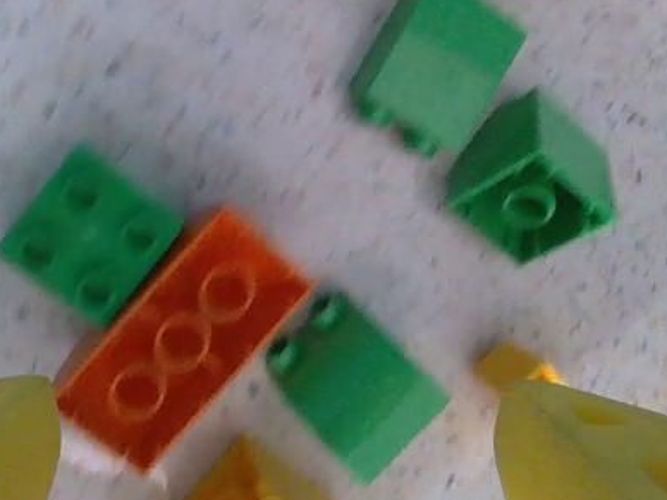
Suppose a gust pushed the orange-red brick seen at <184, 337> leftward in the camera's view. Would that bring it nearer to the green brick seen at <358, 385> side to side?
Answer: no
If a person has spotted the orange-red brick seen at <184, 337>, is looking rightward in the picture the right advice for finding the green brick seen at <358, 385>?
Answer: yes
